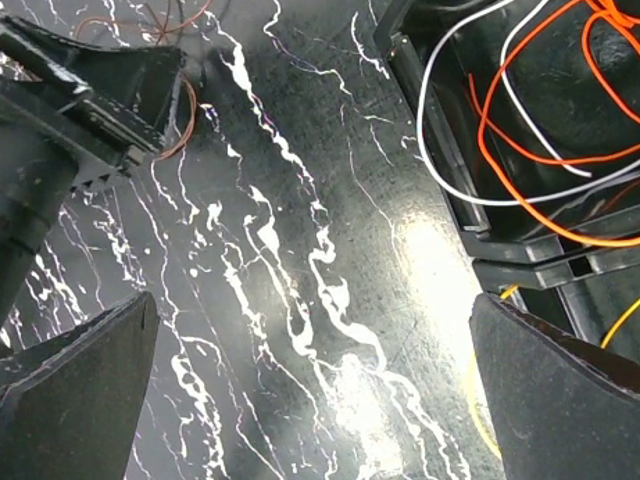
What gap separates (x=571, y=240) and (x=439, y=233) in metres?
0.111

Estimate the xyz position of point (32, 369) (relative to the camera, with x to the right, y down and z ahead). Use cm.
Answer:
(-4.8, 2.2, 9.0)

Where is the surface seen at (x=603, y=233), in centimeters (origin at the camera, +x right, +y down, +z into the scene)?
(10.0, -0.2, 19.1)

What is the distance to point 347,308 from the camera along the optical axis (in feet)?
1.148

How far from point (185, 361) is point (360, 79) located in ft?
0.882

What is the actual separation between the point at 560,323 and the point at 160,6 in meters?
0.316

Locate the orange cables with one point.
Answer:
(619, 21)

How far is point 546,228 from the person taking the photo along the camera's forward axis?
21.3 cm

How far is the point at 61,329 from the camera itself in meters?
0.522

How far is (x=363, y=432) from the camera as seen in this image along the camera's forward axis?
371 mm

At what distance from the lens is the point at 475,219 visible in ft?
0.817

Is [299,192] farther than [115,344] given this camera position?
Yes

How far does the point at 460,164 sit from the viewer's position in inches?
9.63

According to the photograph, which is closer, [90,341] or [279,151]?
[90,341]

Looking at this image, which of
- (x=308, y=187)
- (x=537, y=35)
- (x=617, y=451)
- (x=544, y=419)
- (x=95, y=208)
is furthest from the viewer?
(x=95, y=208)

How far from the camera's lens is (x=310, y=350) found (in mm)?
374

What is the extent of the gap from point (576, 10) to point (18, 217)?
0.275 m

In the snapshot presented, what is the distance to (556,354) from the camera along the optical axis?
9.7cm
